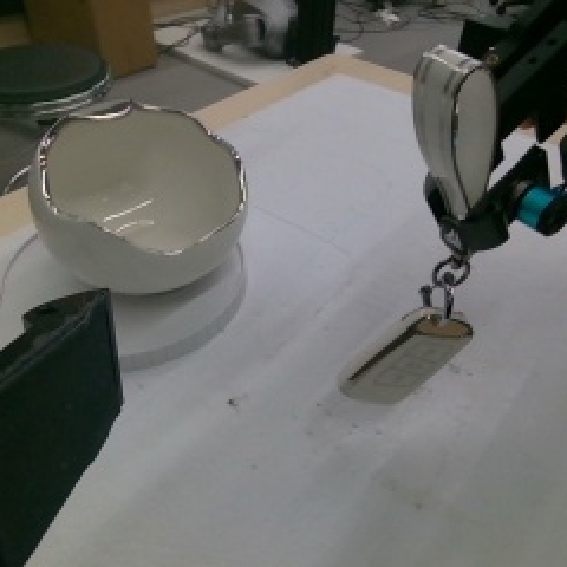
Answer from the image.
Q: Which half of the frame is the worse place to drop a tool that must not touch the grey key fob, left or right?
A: right
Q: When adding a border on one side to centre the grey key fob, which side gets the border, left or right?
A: right
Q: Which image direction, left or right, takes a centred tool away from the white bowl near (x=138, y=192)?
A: right
